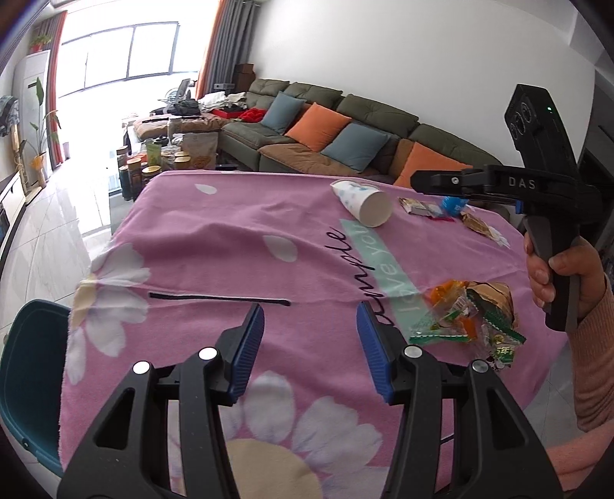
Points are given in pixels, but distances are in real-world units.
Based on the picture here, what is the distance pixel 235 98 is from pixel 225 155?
0.97m

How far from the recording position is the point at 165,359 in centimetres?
11.4

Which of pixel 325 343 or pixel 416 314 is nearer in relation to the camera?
pixel 325 343

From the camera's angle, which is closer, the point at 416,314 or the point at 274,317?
the point at 274,317

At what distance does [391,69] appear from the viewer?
4.745 feet

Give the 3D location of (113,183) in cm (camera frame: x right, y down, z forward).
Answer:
(-102.0, -32.6, 86.9)

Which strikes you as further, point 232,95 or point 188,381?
point 232,95

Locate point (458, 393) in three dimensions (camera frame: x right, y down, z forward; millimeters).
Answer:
(52, 51, 58)

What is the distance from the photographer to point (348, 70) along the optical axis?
1.72 metres

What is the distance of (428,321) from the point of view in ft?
0.63

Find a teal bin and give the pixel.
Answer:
[27,369]

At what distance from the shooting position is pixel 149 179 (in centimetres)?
75.2

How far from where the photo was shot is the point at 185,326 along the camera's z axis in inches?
5.41

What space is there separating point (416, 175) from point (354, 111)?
1.80 metres

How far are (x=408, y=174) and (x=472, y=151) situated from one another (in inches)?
20.05

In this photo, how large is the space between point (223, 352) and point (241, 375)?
11 mm

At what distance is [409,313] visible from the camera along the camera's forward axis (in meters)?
0.20

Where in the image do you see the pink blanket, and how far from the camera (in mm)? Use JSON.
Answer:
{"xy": [215, 238], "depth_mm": 201}

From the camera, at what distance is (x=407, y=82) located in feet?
4.60
